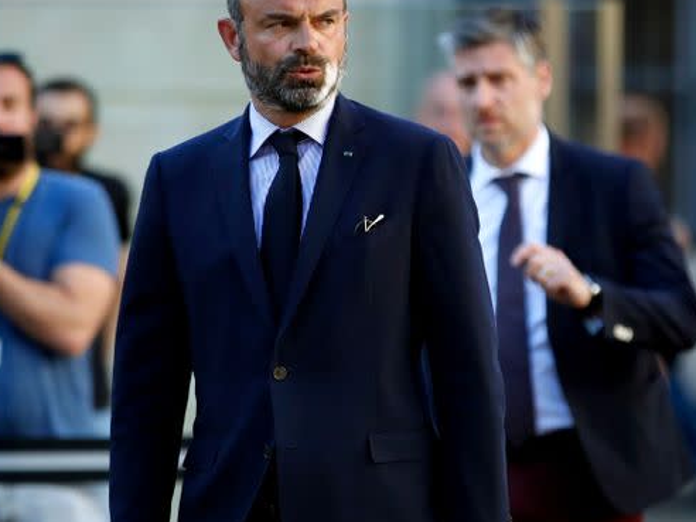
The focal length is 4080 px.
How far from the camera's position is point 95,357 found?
11.7 meters

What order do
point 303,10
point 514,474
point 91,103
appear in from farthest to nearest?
point 91,103 > point 514,474 > point 303,10

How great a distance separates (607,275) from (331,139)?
268 cm

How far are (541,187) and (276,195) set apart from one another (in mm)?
2753

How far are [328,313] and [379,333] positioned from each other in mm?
98

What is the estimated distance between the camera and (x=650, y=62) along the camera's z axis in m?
27.8

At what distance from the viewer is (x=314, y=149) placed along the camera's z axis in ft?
22.9

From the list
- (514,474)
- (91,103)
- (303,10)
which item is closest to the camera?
(303,10)

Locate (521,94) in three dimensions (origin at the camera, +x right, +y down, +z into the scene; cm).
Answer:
(41, -39, 955)

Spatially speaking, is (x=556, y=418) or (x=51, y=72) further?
(x=51, y=72)

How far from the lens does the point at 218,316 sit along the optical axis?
271 inches

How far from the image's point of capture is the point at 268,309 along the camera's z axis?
6773mm

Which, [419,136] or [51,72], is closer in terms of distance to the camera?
[419,136]

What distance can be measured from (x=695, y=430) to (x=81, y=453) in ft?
39.0

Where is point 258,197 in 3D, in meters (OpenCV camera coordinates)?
(-0.15, -0.11, 7.00)

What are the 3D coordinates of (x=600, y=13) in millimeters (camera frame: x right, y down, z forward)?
(860, -843, 13893)

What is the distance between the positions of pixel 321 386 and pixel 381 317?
162mm

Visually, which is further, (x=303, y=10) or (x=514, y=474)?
(x=514, y=474)

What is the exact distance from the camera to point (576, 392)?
9.28 meters

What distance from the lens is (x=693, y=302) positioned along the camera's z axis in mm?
9485

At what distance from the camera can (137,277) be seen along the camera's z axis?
23.1 feet

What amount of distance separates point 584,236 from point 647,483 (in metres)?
0.60

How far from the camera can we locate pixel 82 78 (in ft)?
43.6
